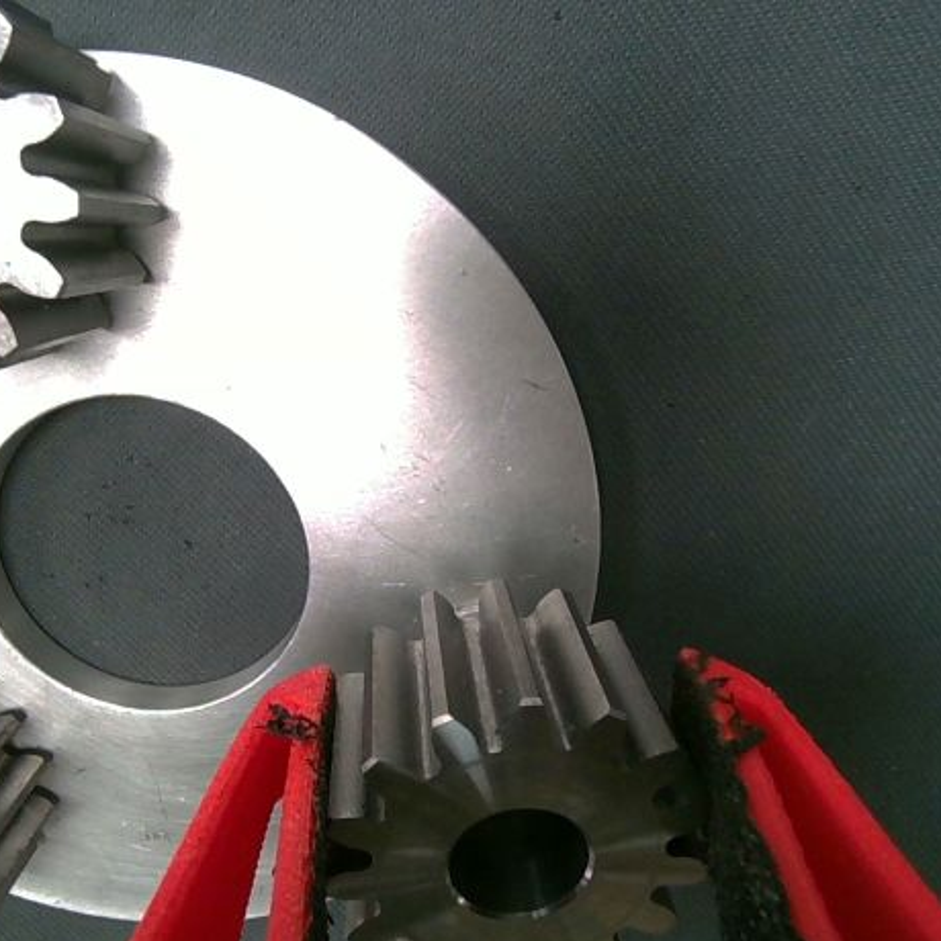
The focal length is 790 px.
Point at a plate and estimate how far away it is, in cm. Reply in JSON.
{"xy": [430, 367], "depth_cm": 11.0}
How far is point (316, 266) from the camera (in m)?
0.105
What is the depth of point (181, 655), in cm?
12.8
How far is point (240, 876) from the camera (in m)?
0.074
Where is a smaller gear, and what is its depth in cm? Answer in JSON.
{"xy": [512, 819], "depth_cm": 9.0}
